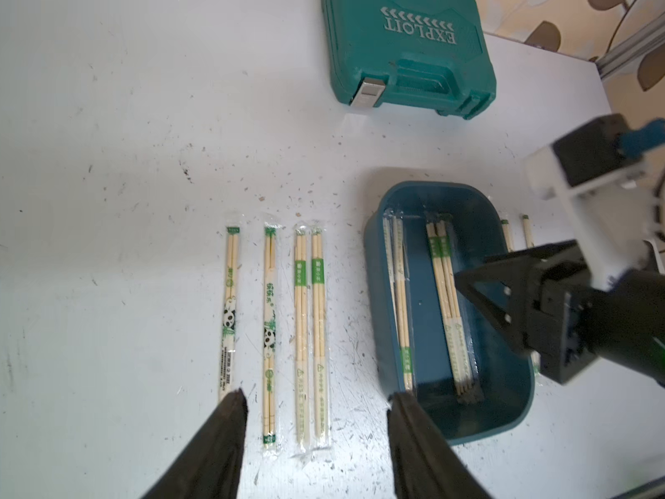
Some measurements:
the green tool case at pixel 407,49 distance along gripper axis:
14.8in
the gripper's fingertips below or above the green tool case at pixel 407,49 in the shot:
below
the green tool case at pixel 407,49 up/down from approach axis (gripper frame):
up 5.6in
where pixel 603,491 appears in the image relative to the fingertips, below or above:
below
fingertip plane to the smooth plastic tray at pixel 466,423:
4.4in
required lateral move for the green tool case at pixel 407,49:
right
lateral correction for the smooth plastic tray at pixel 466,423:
right 5.7in
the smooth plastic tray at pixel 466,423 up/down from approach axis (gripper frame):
down 7.2in
